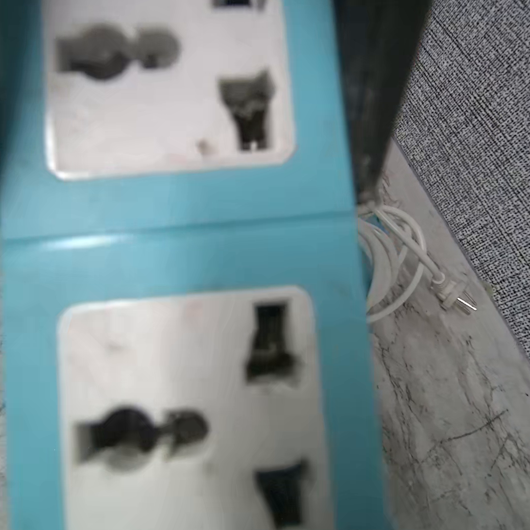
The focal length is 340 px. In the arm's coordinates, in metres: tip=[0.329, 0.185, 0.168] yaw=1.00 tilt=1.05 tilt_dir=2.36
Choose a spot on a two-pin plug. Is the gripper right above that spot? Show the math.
Two-pin plug: at (459, 303)
Going straight down, the gripper lands at: (147, 499)
Error right in the picture ≈ 0.360 m
Error up in the picture ≈ 0.203 m
Picture right, in the arm's axes = (cos(yaw), sin(yaw)) = (cos(1.00), sin(1.00)) = (0.540, 0.841)
Picture up, in the arm's axes = (-sin(yaw), cos(yaw)) = (-0.841, 0.540)
Move = error right · picture right + error up · picture up = 0.360 · (0.540, 0.841) + 0.203 · (-0.841, 0.540) = (0.024, 0.412) m
Goal = tip + move = (0.329, 0.185) + (0.024, 0.412) = (0.353, 0.597) m
Distance to move = √(0.024² + 0.412²) = 0.413 m
Lined up (within 0.02 m)? 0.413 ≥ 0.02, so no
